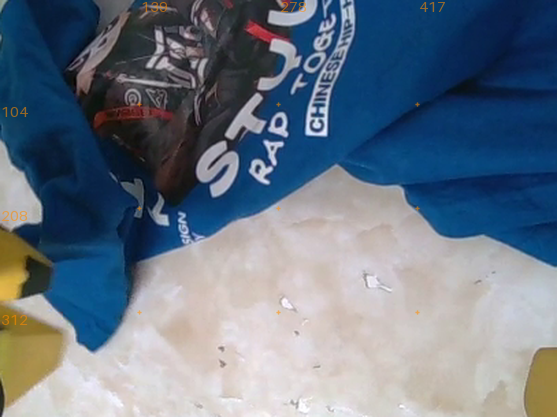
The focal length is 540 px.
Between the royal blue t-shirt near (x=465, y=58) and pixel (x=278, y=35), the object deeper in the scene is pixel (x=278, y=35).
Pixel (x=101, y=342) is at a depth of 36.3cm.
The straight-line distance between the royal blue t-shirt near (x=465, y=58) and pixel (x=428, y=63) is 1.7cm.
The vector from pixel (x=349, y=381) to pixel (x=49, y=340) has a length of 15.4cm.
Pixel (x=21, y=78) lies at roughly 31.5cm from the camera.
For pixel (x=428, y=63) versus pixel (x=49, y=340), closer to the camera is pixel (x=49, y=340).
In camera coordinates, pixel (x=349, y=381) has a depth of 28.5cm.
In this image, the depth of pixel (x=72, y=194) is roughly 28.8cm.
